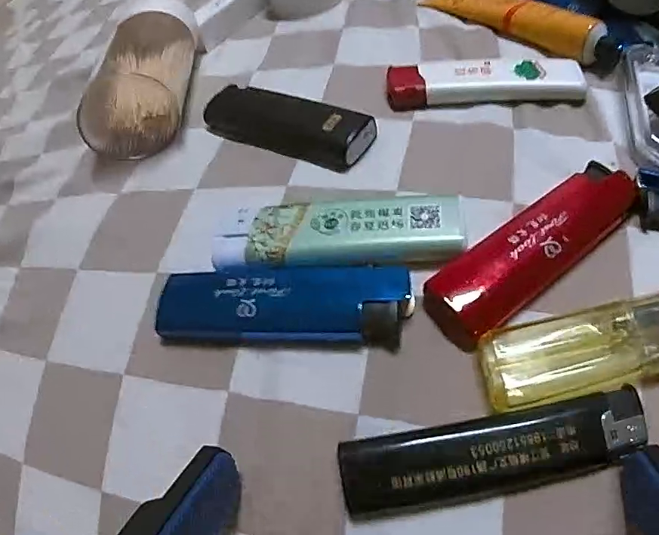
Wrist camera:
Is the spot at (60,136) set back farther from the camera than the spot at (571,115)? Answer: Yes.
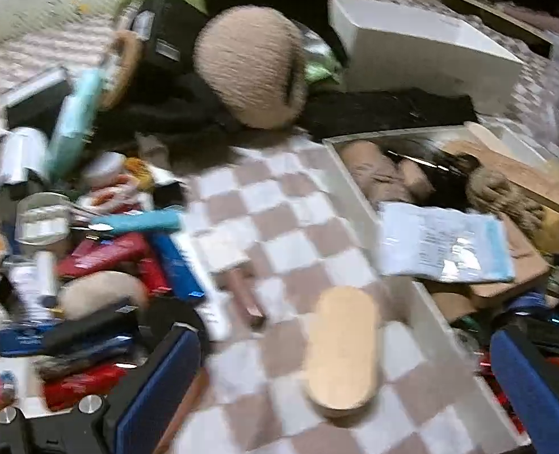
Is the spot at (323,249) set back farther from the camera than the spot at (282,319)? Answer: Yes.
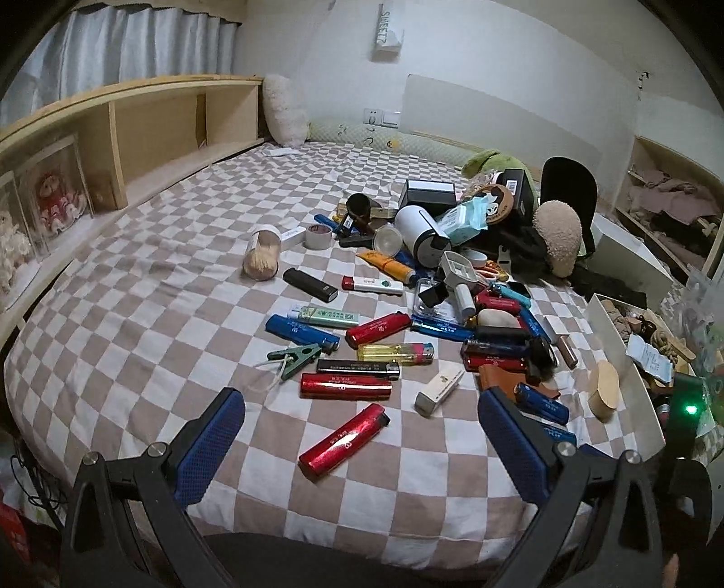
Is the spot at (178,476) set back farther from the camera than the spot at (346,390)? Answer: No.
